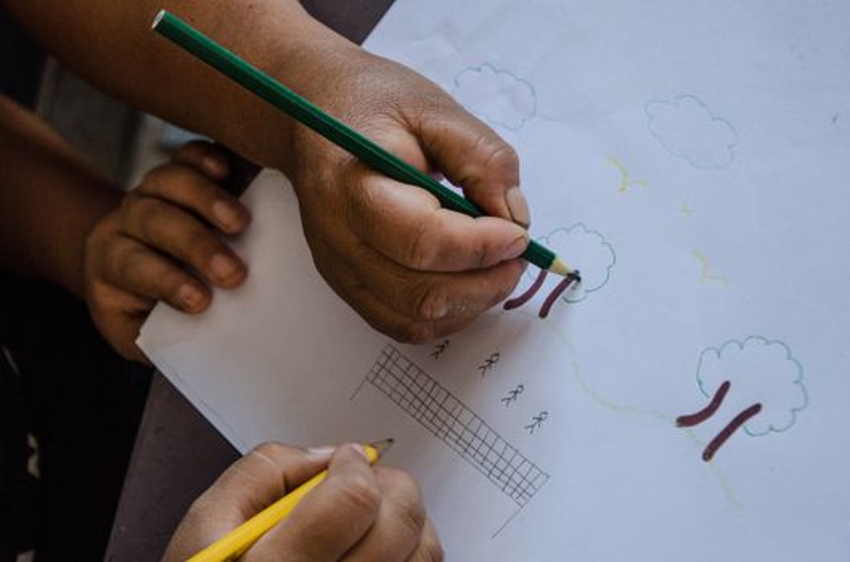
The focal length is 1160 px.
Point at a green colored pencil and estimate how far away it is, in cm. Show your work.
Pixel: (330, 126)
Edge pixels: (156, 20), (574, 273)
Apparent size = sqrt((574 - 156)**2 + (273 - 20)**2) = 489 px
True size ~ 16.8 cm
Depth = focal length * true size / apparent size = 1160 * 16.8 / 489 = 39.9 cm
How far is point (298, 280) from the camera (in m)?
0.487
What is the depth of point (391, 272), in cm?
42.9
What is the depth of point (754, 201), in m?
0.449
